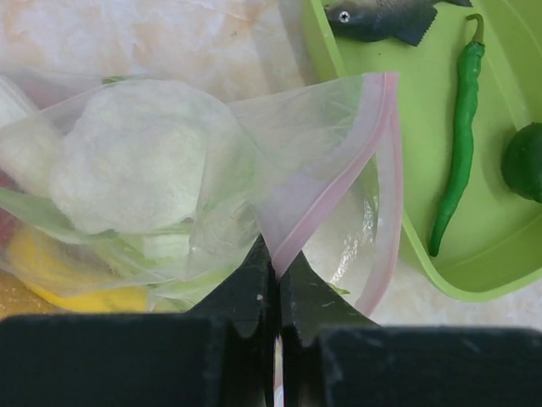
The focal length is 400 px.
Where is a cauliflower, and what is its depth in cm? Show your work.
Position in the image: (130, 165)
Opposite edges: (104, 230), (171, 81)
Size in pixels = √((171 - 104)² + (230 - 81)²) = 163 px
Physical size ≈ 11.0 cm
Depth = focal length × physical size / size in pixels = 400 × 11.0 / 163 = 27.0 cm
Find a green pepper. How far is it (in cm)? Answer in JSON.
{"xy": [473, 52], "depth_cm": 43.3}
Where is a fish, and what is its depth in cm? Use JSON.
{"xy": [386, 8], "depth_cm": 38.6}
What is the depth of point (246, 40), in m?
0.386
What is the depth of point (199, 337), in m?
0.033
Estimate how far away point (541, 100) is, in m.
0.450
